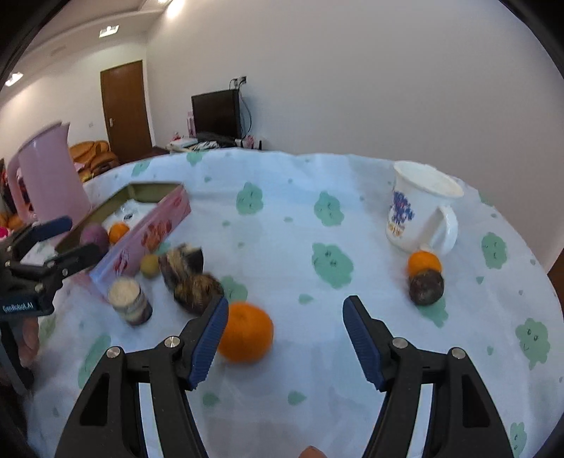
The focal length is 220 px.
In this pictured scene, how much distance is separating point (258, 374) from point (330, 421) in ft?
0.22

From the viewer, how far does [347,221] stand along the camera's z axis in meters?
0.30

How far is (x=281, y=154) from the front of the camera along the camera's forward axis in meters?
0.35

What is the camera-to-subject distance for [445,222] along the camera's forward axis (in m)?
0.18

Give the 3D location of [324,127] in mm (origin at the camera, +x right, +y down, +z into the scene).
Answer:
(252, -741, 1232)

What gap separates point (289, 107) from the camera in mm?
1311

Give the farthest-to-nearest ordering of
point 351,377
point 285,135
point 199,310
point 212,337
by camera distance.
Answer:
point 285,135, point 199,310, point 351,377, point 212,337

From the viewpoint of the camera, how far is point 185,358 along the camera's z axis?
64 mm

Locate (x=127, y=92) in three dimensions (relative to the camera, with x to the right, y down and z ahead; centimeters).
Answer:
(-292.5, -280.3, 246.1)

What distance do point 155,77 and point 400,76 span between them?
3.72m

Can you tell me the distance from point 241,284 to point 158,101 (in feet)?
13.12

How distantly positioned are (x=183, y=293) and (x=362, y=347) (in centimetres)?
15.2

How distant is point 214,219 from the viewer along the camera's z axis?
301 mm

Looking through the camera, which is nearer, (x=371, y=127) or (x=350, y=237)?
(x=350, y=237)

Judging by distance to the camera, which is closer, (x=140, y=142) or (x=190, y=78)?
(x=190, y=78)

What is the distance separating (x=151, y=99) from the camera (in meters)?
2.74

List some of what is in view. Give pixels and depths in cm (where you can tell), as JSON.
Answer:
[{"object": "white mug", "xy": [419, 208], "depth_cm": 20.8}, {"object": "cloud-print tablecloth", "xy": [317, 218], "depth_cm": 30.4}, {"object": "purple fruit", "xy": [94, 237]}, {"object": "lidded jar", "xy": [130, 299], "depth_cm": 15.3}, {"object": "dark round fruit", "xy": [426, 286], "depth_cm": 17.4}]

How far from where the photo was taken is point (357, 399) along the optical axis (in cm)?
12.4
